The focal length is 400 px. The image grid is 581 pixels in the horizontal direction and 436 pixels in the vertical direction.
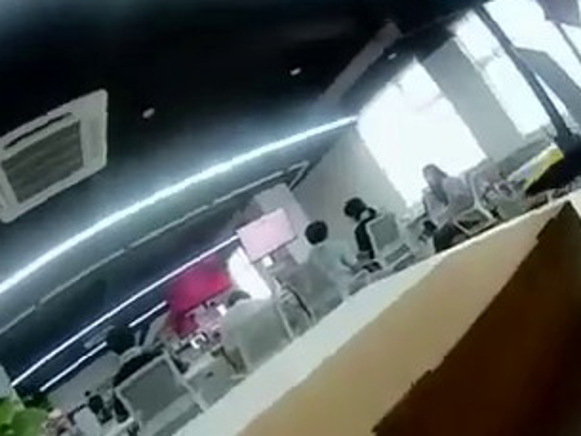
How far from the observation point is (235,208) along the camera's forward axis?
234.58 inches

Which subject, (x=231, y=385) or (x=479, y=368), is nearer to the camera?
(x=479, y=368)

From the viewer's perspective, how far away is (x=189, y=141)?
151.82 inches

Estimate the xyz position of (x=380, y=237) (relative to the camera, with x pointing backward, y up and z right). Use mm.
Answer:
(-3955, -182, 892)

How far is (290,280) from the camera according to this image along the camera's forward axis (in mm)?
3599

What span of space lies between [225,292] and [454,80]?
381.3cm

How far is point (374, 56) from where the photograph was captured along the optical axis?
14.617 feet

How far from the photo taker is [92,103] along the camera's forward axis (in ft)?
7.303

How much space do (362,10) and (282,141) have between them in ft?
6.867

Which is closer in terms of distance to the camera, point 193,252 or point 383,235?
point 383,235

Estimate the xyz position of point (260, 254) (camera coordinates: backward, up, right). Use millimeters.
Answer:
(-3847, -341, -292)

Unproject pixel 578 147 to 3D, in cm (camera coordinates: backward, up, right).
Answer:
(-25.8, 6.8, 22.1)

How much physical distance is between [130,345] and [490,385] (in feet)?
9.365

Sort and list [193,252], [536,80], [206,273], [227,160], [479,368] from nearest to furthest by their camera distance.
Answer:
[479,368] < [536,80] < [206,273] < [227,160] < [193,252]

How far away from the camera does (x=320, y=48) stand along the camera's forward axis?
3.858m

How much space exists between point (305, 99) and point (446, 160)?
2.040m

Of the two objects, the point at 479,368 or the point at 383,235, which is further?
the point at 383,235

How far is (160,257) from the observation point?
5.482m

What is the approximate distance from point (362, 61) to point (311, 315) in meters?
2.991

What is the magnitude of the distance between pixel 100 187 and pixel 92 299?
228.9 cm

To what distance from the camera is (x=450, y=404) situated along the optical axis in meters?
0.156

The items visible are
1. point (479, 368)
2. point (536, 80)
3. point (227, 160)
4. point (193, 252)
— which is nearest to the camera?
point (479, 368)

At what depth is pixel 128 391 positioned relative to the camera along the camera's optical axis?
7.242ft
